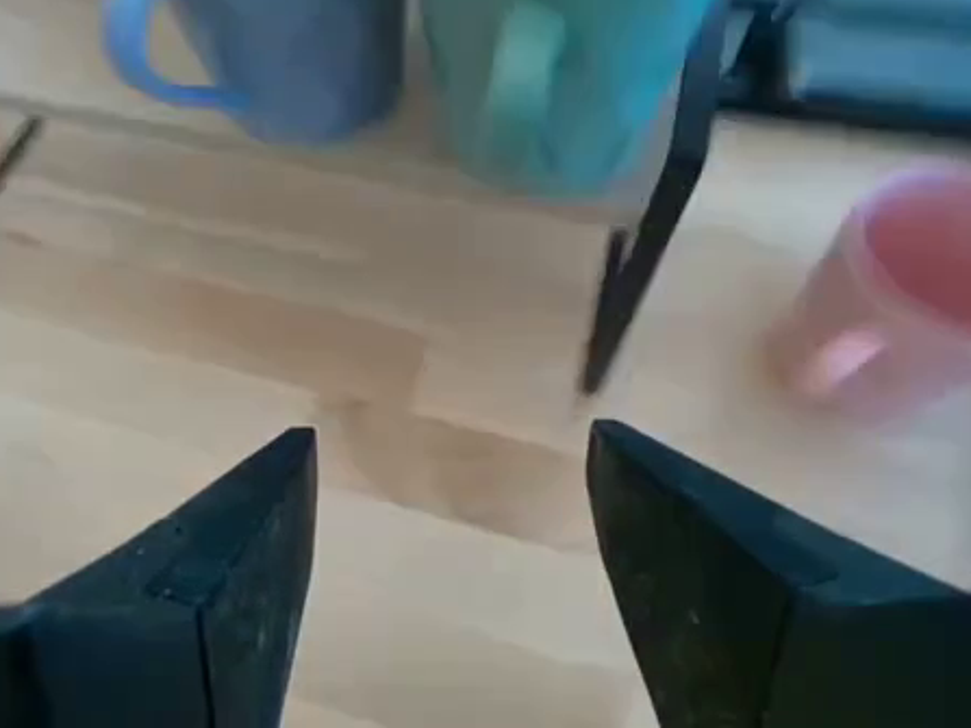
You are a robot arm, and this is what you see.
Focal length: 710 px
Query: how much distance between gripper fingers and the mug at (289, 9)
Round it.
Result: 15 cm.
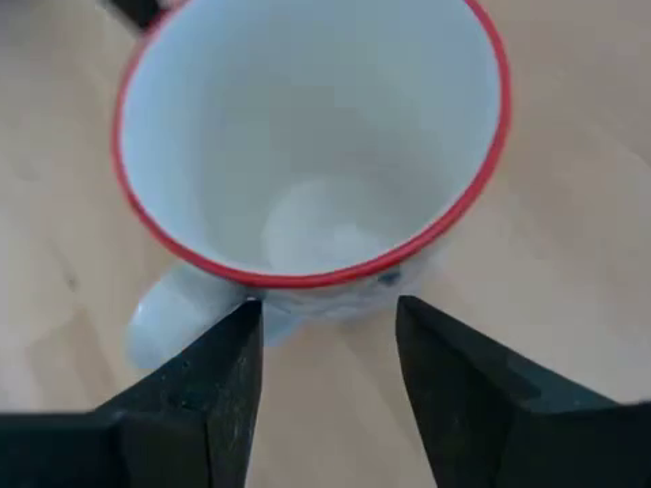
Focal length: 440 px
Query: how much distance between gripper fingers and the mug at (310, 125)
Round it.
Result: 7 cm.
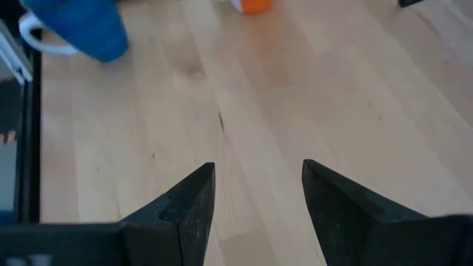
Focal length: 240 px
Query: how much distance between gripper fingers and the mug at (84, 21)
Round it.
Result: 29 cm.
